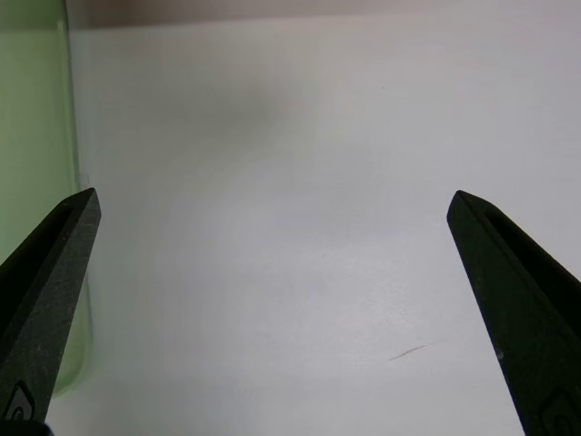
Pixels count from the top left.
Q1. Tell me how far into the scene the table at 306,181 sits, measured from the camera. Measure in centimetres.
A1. 27.9 cm

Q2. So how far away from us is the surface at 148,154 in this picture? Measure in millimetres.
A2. 270 mm

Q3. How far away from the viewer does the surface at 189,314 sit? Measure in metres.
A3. 0.282 m

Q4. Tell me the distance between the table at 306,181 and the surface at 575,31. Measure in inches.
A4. 6.8 in

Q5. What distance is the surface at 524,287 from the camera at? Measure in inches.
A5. 3.5 in

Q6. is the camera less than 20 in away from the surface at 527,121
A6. Yes

